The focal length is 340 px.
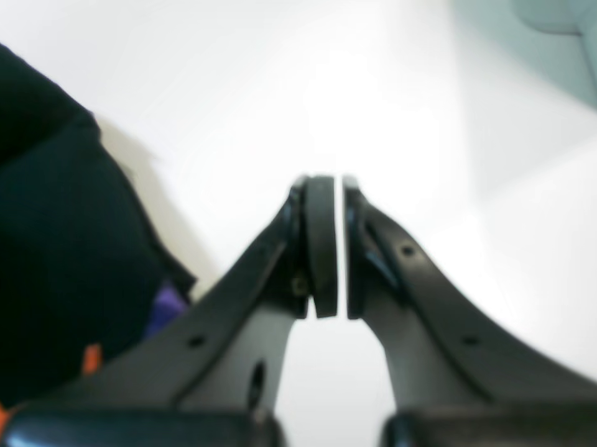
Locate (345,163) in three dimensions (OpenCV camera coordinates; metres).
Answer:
(0.036, -0.045, 0.252)

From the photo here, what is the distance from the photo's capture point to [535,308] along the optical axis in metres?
0.217

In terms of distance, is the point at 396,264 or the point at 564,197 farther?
the point at 564,197

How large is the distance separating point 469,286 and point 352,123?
149mm

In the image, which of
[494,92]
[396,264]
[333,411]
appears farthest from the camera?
[494,92]

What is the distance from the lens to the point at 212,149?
0.839 feet

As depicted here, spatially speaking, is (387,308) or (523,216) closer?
(387,308)

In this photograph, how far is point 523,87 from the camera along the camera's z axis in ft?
0.917

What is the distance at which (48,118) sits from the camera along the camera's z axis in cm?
24.8

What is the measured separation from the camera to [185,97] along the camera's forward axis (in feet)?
0.889

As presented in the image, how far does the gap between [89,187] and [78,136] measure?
0.143ft

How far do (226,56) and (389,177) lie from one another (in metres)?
0.166

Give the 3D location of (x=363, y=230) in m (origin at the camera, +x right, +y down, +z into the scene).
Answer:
(0.018, 0.002, 0.090)

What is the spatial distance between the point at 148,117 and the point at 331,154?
13.8 centimetres

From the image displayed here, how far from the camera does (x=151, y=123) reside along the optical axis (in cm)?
26.2

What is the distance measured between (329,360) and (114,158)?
0.658 ft

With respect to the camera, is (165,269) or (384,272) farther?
(165,269)

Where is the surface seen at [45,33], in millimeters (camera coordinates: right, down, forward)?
(-198, -150, 290)

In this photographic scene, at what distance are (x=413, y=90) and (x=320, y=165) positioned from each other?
0.356 feet

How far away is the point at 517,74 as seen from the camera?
0.932 ft

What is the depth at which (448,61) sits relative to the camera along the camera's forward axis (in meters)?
0.288

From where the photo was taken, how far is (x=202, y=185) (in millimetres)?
246

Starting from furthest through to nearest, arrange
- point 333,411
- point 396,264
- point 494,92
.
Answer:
point 494,92, point 333,411, point 396,264
